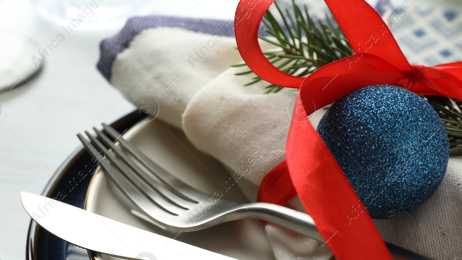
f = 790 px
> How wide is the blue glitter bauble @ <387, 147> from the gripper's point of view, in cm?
Approximately 3.8 cm.
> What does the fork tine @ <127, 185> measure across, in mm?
It measures about 4 mm.
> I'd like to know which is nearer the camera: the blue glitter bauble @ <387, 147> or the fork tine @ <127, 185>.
Going with the blue glitter bauble.
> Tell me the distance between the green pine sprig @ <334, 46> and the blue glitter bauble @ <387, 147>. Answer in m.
Estimated: 0.072 m.
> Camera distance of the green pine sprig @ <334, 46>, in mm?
I'd estimate 283 mm.
